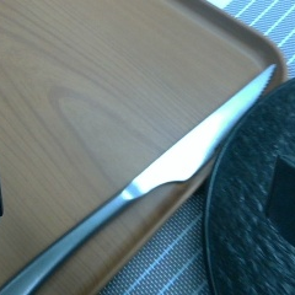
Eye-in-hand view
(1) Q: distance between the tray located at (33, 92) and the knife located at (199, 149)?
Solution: 122 mm
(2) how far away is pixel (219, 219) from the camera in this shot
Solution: 144 mm
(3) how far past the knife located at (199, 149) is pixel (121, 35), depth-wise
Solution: 32 mm
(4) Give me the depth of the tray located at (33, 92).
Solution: 184 mm
